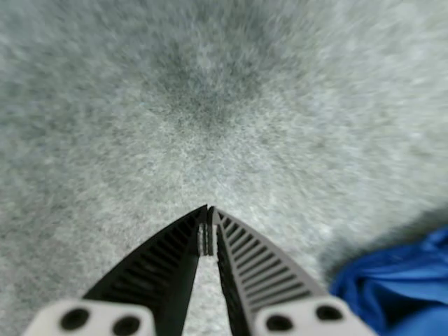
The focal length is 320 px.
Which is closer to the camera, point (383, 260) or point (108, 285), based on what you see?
point (108, 285)

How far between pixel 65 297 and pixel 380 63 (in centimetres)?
19.1

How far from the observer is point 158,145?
147 mm

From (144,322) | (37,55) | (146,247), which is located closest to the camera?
(144,322)

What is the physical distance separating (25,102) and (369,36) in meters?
0.150

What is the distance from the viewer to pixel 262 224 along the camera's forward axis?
0.161 m

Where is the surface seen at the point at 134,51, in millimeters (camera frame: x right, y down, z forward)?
(-36, -48, 136)

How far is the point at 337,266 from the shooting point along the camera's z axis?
173mm

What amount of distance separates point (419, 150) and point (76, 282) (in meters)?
0.182

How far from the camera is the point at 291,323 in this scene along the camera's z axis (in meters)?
0.071

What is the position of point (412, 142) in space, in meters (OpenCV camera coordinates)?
(0.092, -0.011, 0.153)

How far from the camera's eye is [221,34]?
136 millimetres

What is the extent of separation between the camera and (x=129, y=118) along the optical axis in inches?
5.59

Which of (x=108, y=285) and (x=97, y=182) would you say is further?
(x=97, y=182)

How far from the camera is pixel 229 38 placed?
0.449ft

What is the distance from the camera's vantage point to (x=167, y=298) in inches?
3.32
